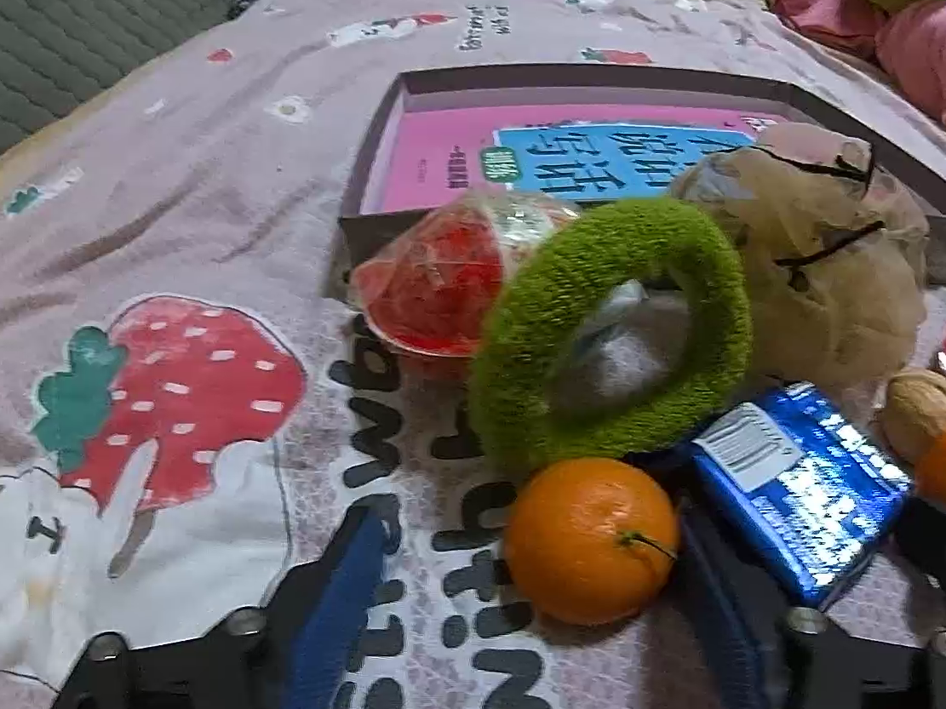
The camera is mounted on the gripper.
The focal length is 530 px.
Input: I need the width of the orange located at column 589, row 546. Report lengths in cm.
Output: 3.5
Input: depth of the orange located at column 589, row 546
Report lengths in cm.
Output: 9.7
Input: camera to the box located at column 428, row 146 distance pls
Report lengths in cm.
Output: 26.9
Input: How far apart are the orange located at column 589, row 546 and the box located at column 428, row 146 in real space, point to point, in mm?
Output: 246
